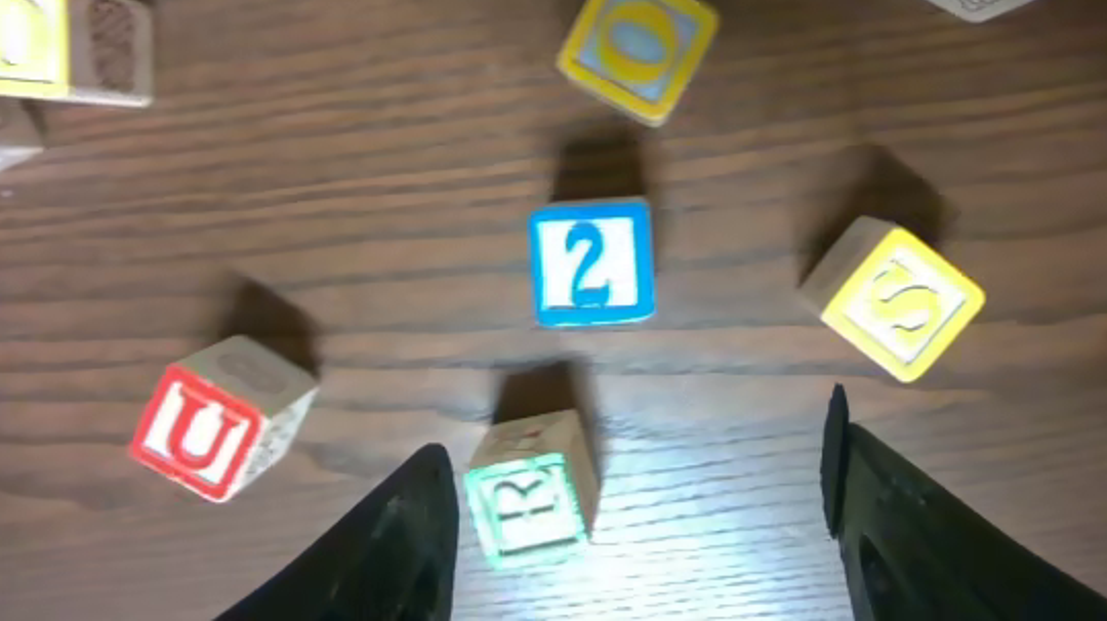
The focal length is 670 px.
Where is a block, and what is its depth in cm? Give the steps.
Location: (640, 37)
Opposite edges: (580, 13), (694, 74)
Apparent size = √((694 − 580)² + (74 − 13)²) = 129 px
Physical size ≈ 3.1 cm
Distance from the camera = focal length × physical size ÷ apparent size = 670 × 3.1 ÷ 129 = 16.1 cm
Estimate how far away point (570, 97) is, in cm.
19.1
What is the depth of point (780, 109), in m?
0.189
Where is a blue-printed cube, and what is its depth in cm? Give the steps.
Location: (589, 238)
Opposite edges: (588, 203), (596, 324)
Apparent size = √((596 − 588)² + (324 − 203)²) = 121 px
Physical size ≈ 3.1 cm
Distance from the camera = focal length × physical size ÷ apparent size = 670 × 3.1 ÷ 121 = 17.2 cm
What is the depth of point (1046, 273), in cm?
19.2
